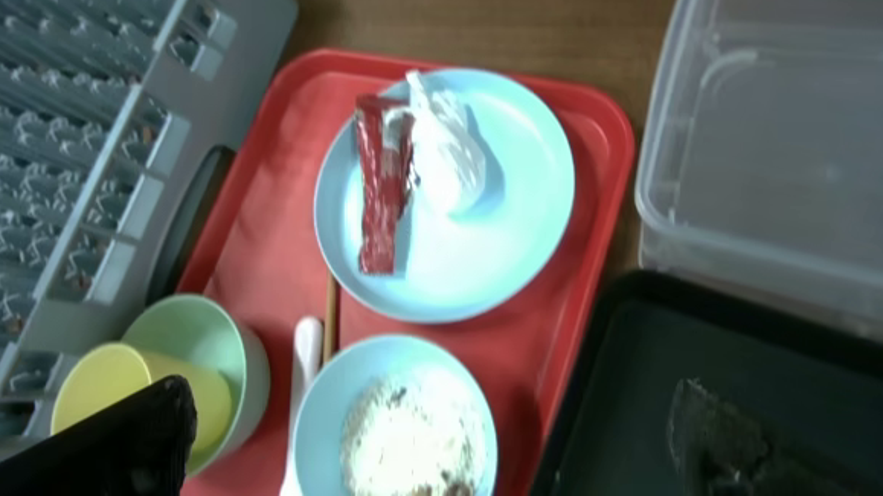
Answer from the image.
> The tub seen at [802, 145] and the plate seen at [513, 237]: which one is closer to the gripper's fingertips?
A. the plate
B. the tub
A
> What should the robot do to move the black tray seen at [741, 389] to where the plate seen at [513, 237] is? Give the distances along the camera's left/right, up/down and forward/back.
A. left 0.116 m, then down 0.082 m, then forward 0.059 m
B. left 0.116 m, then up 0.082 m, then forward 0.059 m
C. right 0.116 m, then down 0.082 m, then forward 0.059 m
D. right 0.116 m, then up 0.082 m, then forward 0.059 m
B
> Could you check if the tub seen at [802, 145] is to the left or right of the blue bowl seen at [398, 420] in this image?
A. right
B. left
A
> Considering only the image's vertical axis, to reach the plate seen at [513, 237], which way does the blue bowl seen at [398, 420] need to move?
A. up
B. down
A
